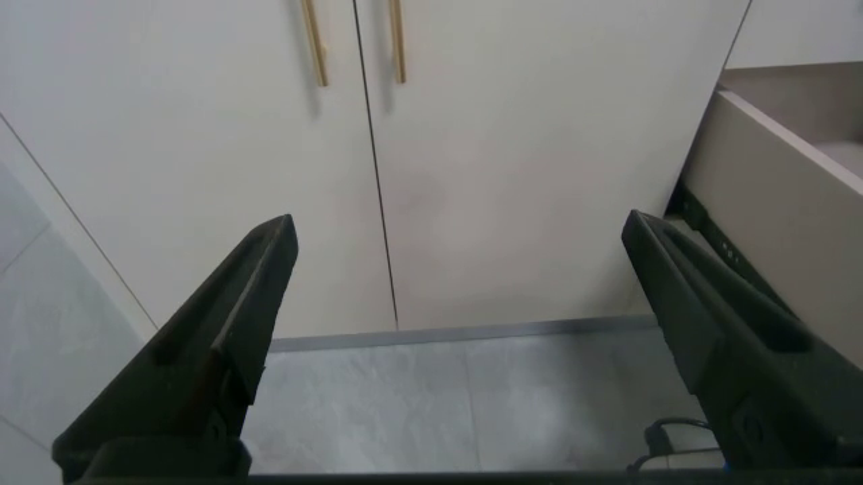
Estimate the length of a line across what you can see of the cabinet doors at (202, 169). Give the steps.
Physical span ≈ 37.8 cm
Edges: (42, 169), (374, 169)
Apparent span = 374 − 42 = 332 px
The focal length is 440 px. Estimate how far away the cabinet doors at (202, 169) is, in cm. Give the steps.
Distance from the camera = focal length × physical span ÷ apparent span = 440 × 37.8 ÷ 332 = 50.1 cm
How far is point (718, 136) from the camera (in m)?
0.53
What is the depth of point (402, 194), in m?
0.57
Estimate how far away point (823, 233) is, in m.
0.40
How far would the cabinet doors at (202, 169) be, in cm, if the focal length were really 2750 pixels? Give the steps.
Distance from the camera = focal length × physical span ÷ apparent span = 2750 × 37.8 ÷ 332 = 313.1 cm
